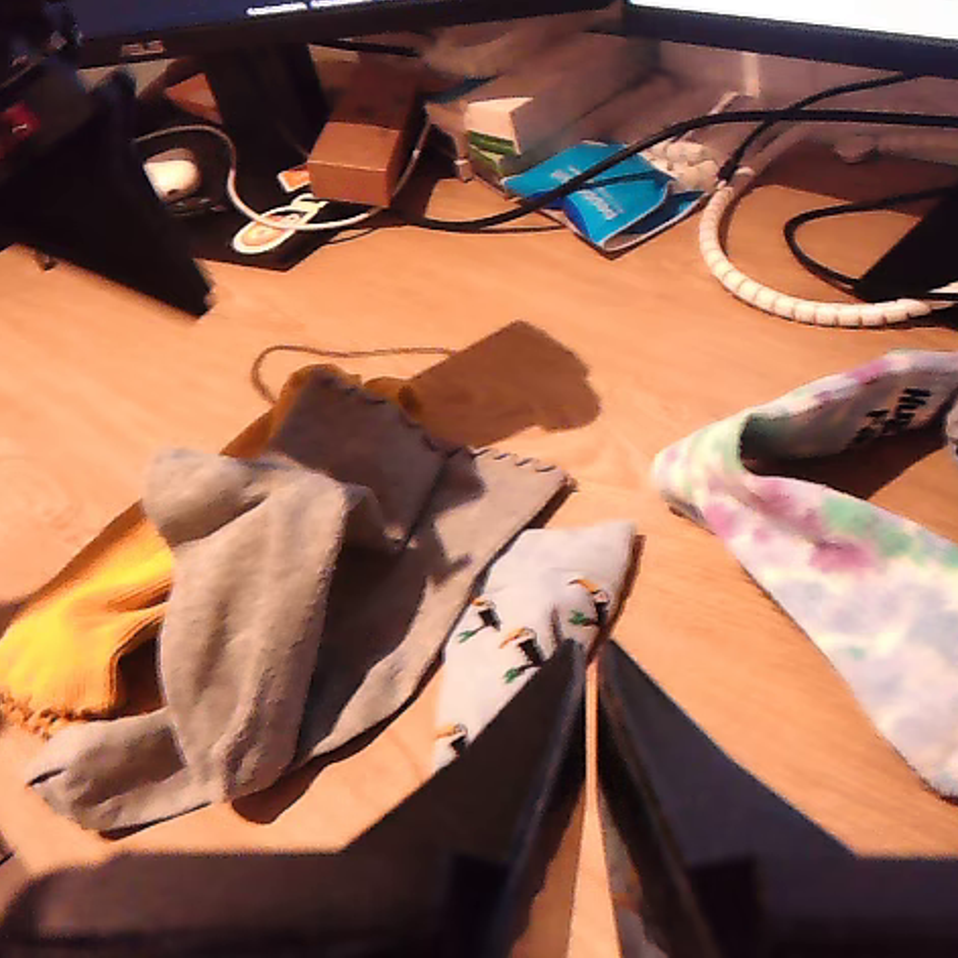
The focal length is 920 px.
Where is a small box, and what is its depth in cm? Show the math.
Location: (365, 135)
Opposite edges: (329, 118), (409, 154)
Apparent size = √((409 − 329)² + (154 − 118)²) = 88 px
Real size ≈ 6.5 cm
Depth = focal length × real size / apparent size = 920 × 6.5 / 88 = 68.0 cm
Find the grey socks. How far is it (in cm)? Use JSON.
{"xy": [297, 572], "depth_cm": 34.2}
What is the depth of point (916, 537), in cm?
32.8
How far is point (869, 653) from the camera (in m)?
0.31
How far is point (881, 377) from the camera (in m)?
0.37
